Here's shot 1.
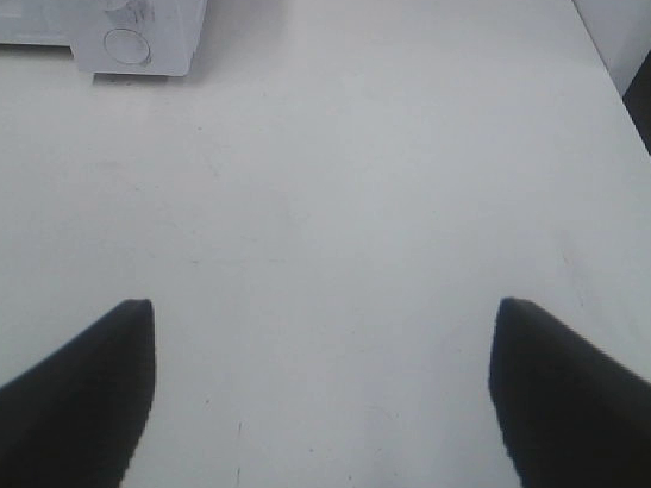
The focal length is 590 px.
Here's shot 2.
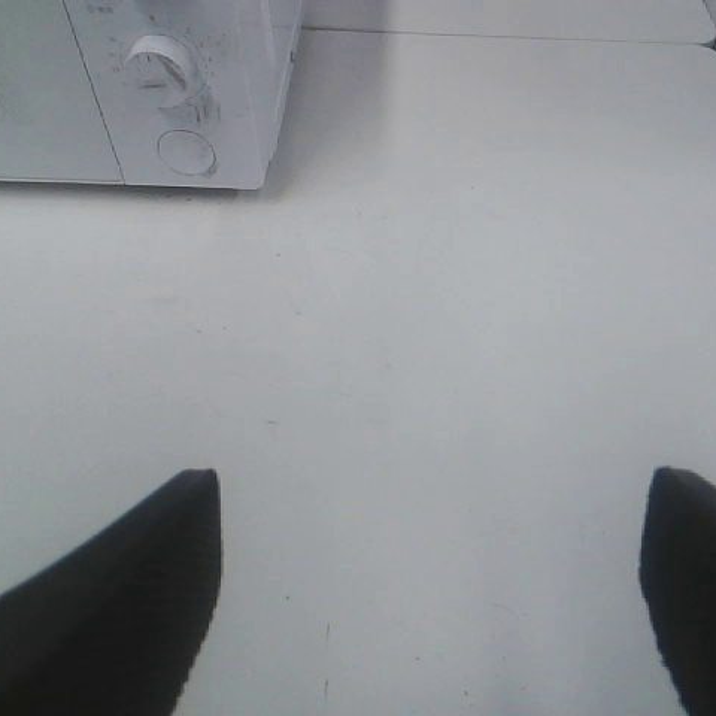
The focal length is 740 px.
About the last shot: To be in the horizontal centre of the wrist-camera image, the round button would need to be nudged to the right.
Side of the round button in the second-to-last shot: left.
